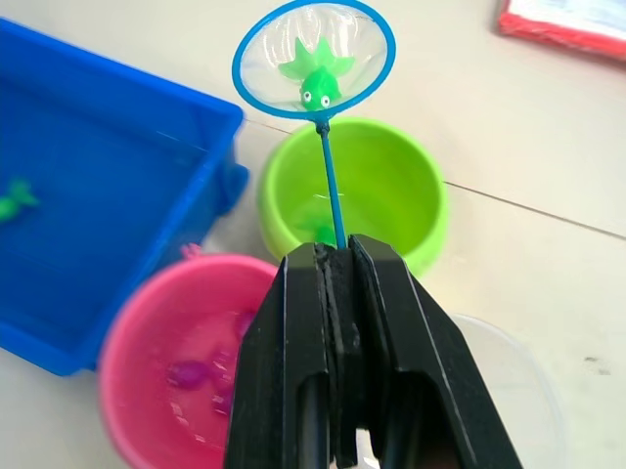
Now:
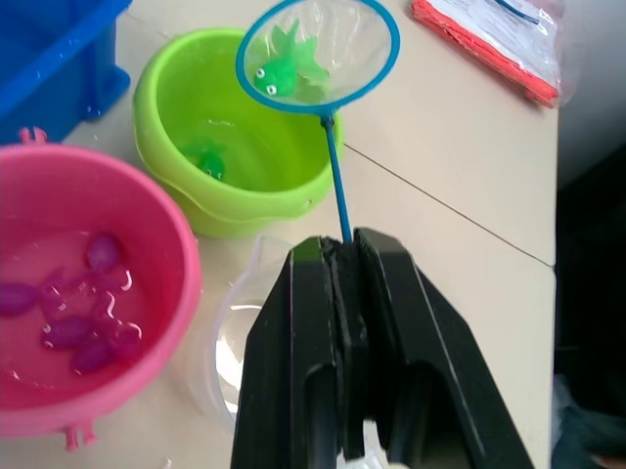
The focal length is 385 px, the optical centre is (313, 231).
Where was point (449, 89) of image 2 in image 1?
[559, 96]
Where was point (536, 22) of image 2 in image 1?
out of view
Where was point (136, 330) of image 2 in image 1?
hidden
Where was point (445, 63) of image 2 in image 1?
[549, 70]
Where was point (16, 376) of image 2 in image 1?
[200, 439]
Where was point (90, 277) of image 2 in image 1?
hidden
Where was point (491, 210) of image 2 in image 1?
out of view
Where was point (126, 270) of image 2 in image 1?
hidden
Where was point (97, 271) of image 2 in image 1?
hidden
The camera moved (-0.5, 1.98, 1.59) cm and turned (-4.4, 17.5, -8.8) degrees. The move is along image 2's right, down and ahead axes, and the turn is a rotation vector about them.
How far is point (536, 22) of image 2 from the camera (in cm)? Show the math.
In image 1: out of view, so can't triangulate
Estimated depth ~ 54.7 cm
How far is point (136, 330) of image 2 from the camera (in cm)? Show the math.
In image 1: hidden, so can't triangulate
Estimated depth ~ 20.6 cm
